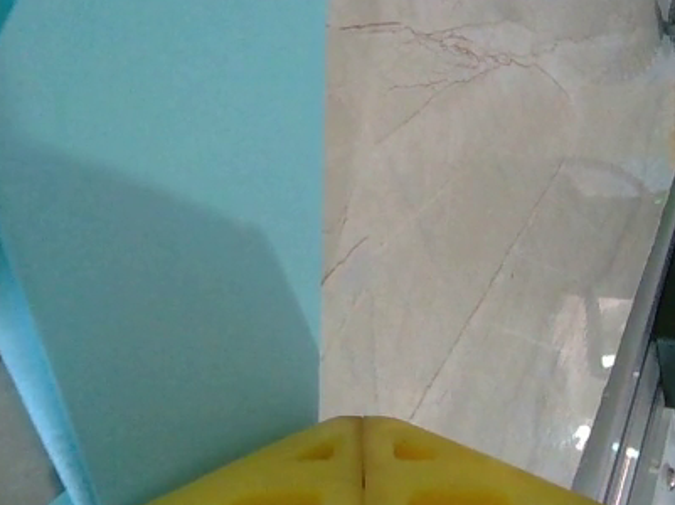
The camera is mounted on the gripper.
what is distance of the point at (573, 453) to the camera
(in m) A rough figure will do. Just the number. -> 0.21
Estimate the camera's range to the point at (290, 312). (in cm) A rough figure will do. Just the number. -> 9
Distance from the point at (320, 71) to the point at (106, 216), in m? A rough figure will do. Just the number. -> 0.04
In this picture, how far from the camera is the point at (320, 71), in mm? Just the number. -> 92
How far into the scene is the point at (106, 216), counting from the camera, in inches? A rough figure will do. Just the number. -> 3
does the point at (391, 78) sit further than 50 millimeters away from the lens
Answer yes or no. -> Yes.
